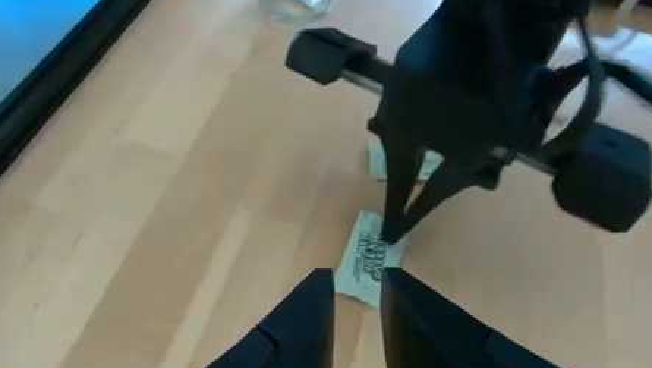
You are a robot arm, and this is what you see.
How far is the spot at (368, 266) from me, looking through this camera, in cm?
29.1 cm
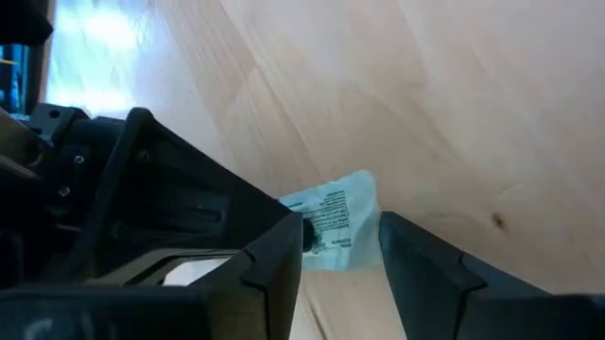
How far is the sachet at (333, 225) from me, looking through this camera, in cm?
12.7 cm
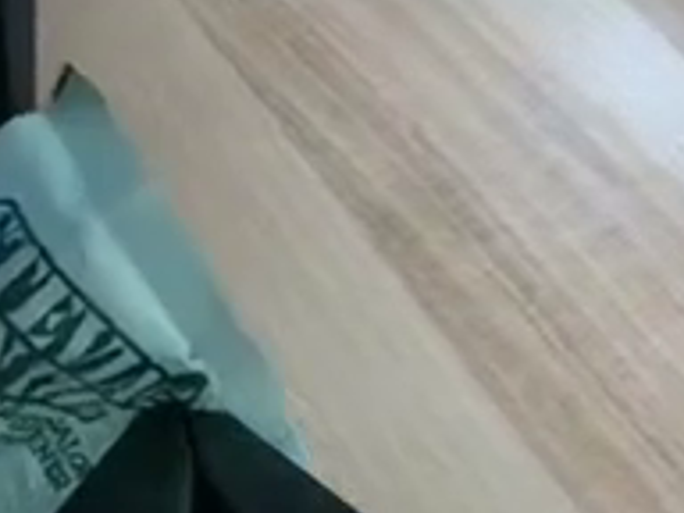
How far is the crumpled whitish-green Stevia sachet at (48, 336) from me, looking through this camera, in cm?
9.5 cm
